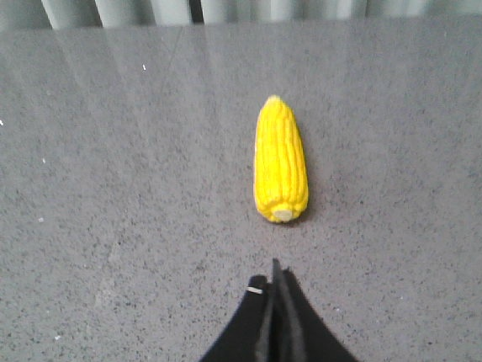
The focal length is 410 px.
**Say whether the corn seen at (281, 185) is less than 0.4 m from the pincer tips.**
Yes

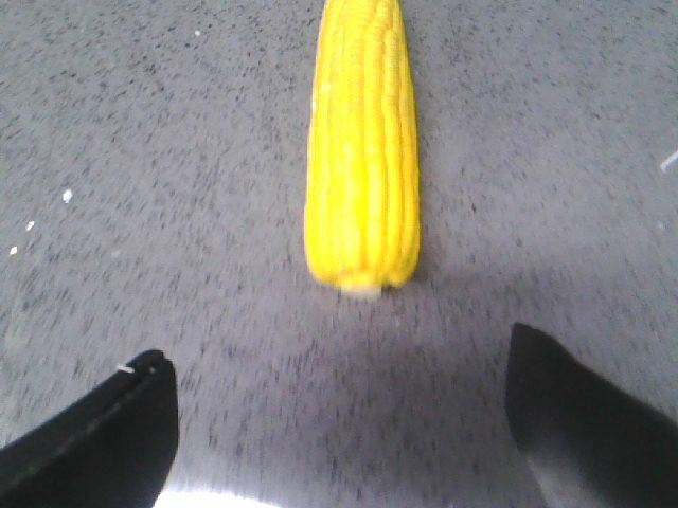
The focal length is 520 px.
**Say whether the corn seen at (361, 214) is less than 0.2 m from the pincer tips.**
Yes

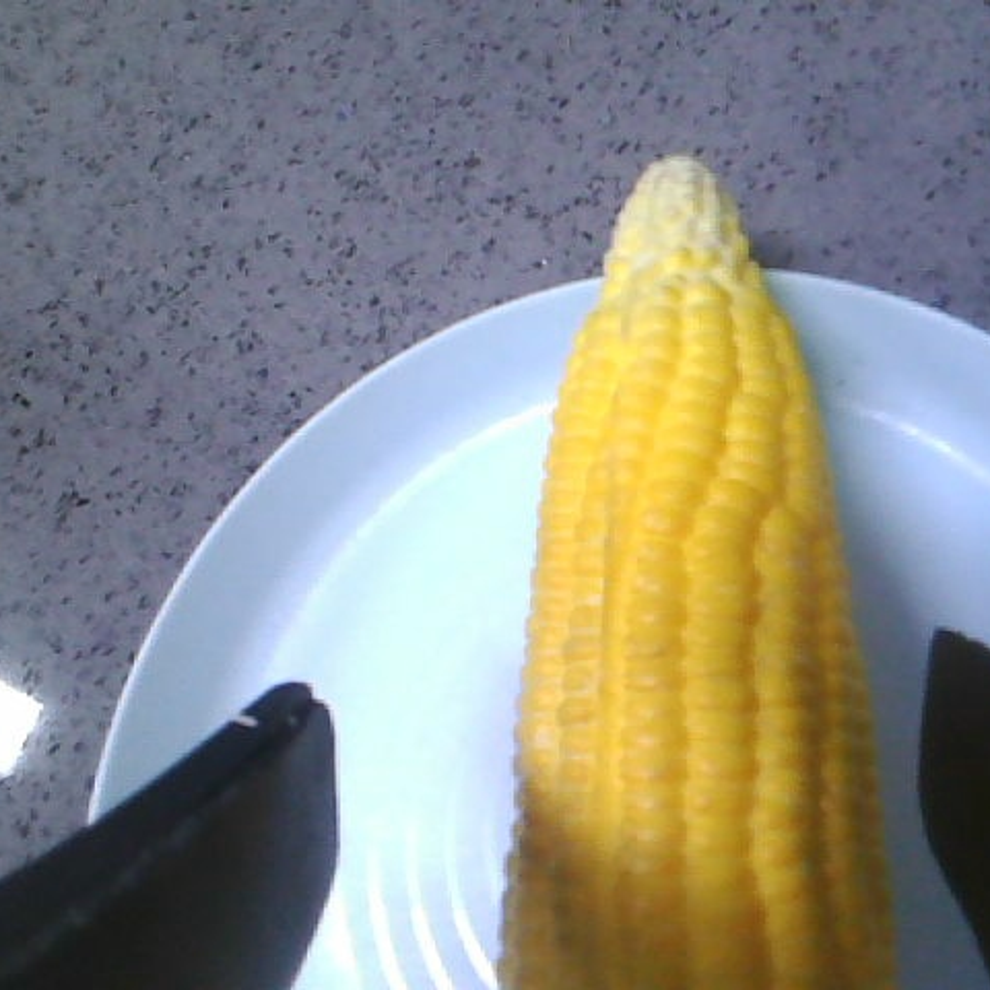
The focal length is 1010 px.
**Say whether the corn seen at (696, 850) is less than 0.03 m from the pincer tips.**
Yes

